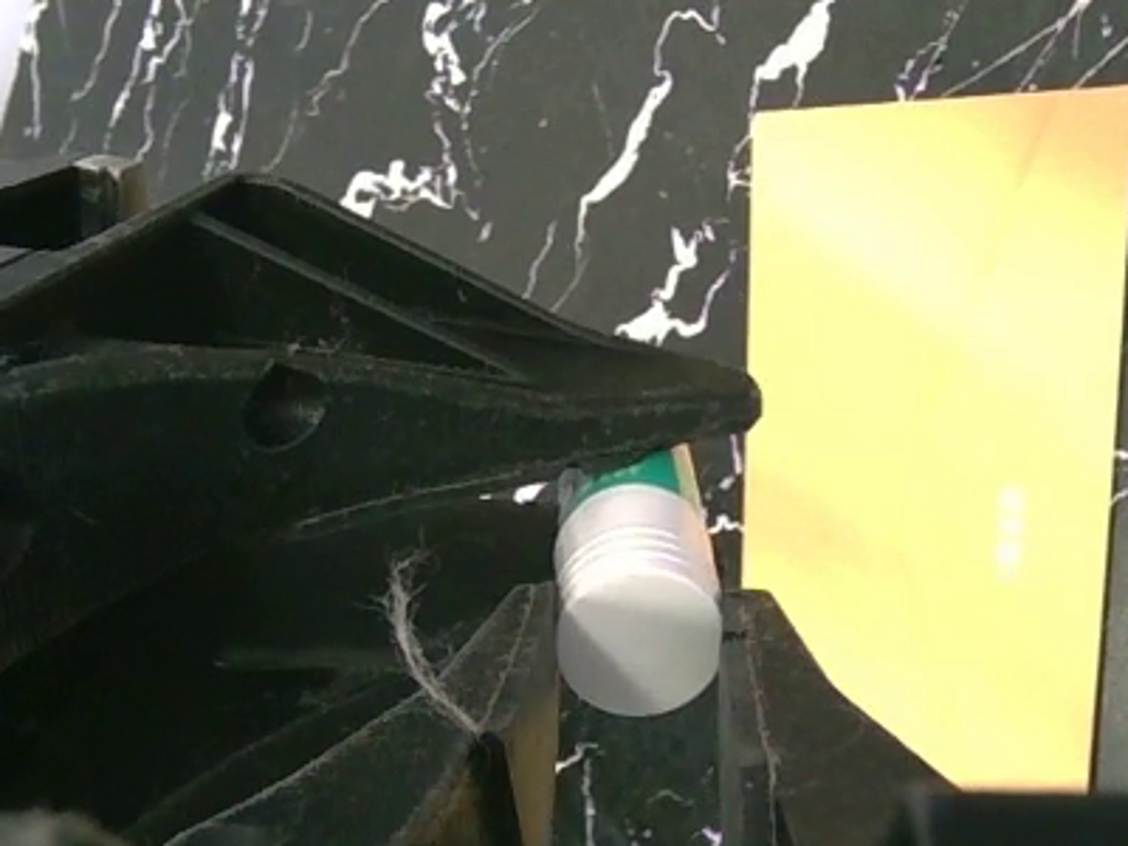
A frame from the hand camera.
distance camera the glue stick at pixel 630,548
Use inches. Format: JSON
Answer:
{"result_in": 5.6}
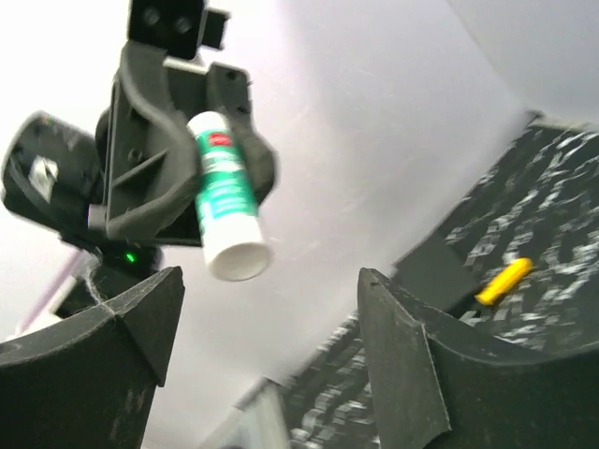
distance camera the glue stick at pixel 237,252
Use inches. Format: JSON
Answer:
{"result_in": 4.7}
